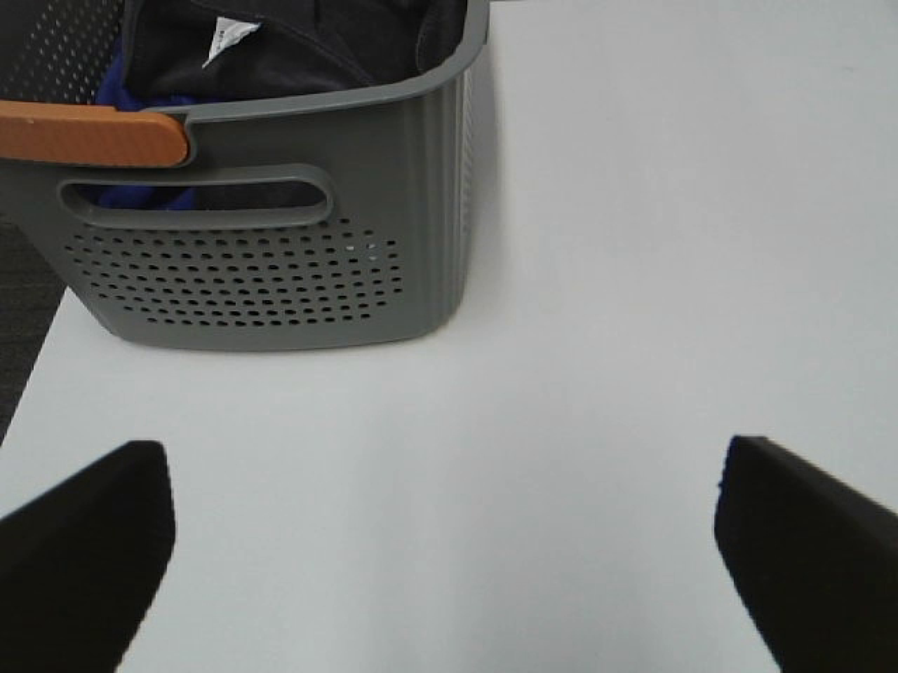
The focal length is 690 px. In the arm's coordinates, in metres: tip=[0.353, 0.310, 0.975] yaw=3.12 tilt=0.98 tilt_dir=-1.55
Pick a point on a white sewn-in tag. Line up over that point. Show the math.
White sewn-in tag: pixel (228, 34)
Where the gripper would land: below the image
Offset right in the image ≈ -0.132 m
Offset up in the image ≈ 0.321 m
Image right, in the arm's axes = (cos(yaw), sin(yaw)) = (cos(3.12), sin(3.12)) = (-1.000, 0.022)
Image up, in the arm's axes = (-sin(yaw), cos(yaw)) = (-0.022, -1.000)
Move = offset right · image right + offset up · image up = -0.132 · (-1.000, 0.022) + 0.321 · (-0.022, -1.000) = (0.125, -0.324) m
Goal = tip + move = (0.353, 0.310) + (0.125, -0.324) = (0.478, -0.014) m
Length of the move = √(0.125² + (-0.324)²) = 0.347 m
Already lined up (within 0.02 m)? 0.347 ≥ 0.02, so no
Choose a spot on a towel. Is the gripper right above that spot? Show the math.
Towel: pixel (324, 48)
Where the gripper would land: below the image
Offset right in the image ≈ -0.080 m
Offset up in the image ≈ 0.337 m
Image right, in the arm's axes = (cos(yaw), sin(yaw)) = (cos(3.12), sin(3.12)) = (-1.000, 0.022)
Image up, in the arm's axes = (-sin(yaw), cos(yaw)) = (-0.022, -1.000)
Move = offset right · image right + offset up · image up = -0.080 · (-1.000, 0.022) + 0.337 · (-0.022, -1.000) = (0.073, -0.339) m
Goal = tip + move = (0.353, 0.310) + (0.073, -0.339) = (0.426, -0.029) m
Length of the move = √(0.073² + (-0.339)²) = 0.347 m
Lined up (within 0.02 m)? 0.347 ≥ 0.02, so no
